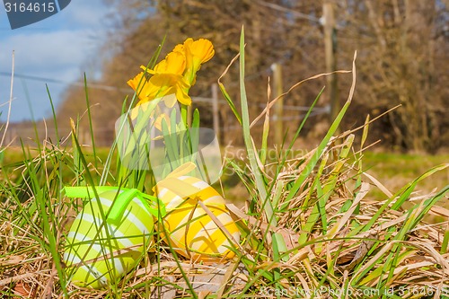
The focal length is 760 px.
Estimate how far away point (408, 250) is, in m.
0.42
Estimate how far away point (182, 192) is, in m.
0.45
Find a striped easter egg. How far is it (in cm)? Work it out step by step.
Pixel: (107, 241)
Opposite edges: (72, 282), (141, 199)
Size in the image = sqrt((141 - 72)**2 + (282 - 199)**2) = 108 px
Real size ~ 6.1 cm
Distance from the camera = focal length * real size / size in the image = 760 * 6.1 / 108 = 42.9 cm
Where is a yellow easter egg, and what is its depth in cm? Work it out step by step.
Pixel: (197, 221)
Opposite edges: (170, 181), (224, 258)
Size in the image = sqrt((224 - 170)**2 + (258 - 181)**2) = 94 px
Real size ~ 5.5 cm
Distance from the camera = focal length * real size / size in the image = 760 * 5.5 / 94 = 44.5 cm
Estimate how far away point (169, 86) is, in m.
0.46
